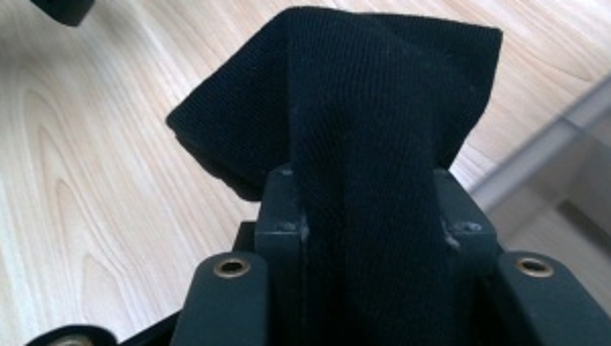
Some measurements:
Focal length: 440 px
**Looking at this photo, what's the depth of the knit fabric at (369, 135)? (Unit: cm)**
That's 7.8 centimetres.

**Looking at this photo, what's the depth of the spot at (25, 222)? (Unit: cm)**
That's 27.4 centimetres.

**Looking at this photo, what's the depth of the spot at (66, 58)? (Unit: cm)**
That's 33.1 centimetres.

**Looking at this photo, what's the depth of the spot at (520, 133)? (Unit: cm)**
That's 23.0 centimetres.

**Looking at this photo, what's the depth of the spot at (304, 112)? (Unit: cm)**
That's 8.3 centimetres.

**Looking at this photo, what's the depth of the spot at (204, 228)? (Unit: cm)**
That's 24.6 centimetres.

